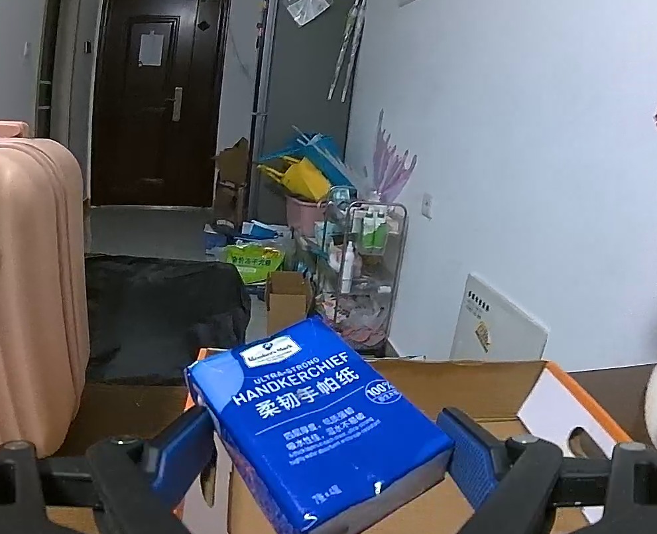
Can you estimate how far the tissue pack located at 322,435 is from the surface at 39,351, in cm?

24.8 centimetres

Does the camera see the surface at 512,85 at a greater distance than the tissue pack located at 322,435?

Yes

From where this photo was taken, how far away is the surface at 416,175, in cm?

194.3 centimetres

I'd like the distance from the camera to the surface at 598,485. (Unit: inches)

3.4 inches

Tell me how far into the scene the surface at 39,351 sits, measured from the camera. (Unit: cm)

28.6 centimetres

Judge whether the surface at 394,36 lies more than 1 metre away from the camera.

Yes

